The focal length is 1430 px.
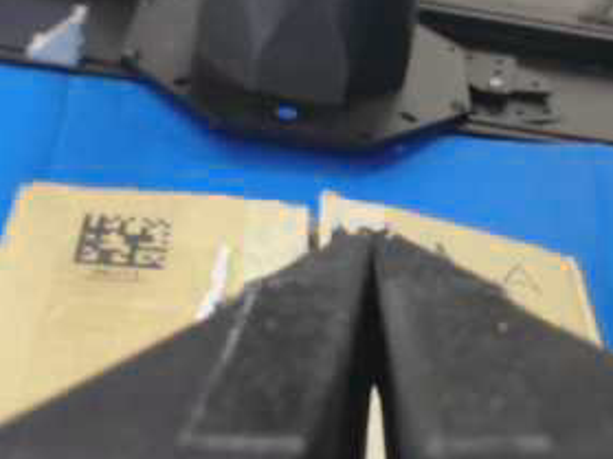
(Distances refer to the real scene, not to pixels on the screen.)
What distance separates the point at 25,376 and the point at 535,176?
44.3 centimetres

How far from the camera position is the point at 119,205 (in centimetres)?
50.5

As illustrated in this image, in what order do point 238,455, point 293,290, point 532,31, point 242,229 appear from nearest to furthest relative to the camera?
point 238,455 → point 293,290 → point 242,229 → point 532,31

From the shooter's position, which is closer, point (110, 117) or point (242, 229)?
point (242, 229)

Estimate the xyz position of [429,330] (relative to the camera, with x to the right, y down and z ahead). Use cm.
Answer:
(0.9, 0.8, 10.7)

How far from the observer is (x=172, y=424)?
0.082 metres

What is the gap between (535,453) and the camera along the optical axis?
0.077 m

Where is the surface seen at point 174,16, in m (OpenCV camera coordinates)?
(-0.080, -0.130, 0.876)

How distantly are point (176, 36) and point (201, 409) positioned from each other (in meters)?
0.781

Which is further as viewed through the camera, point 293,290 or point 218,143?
point 218,143

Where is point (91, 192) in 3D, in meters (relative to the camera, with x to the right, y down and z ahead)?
(-0.076, -0.013, 0.511)

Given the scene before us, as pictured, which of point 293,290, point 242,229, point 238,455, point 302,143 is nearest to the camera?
point 238,455

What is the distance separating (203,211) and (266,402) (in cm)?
41.9

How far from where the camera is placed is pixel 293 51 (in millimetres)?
787

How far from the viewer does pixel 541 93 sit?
2.929 feet

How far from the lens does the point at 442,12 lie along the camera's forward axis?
37.57 inches

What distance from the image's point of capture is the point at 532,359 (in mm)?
98

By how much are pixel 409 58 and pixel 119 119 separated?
0.578 ft

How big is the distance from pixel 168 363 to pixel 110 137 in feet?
2.231

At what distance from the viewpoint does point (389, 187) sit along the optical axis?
768 mm

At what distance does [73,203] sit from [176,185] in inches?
9.23

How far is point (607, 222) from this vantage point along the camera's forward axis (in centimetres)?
77.1
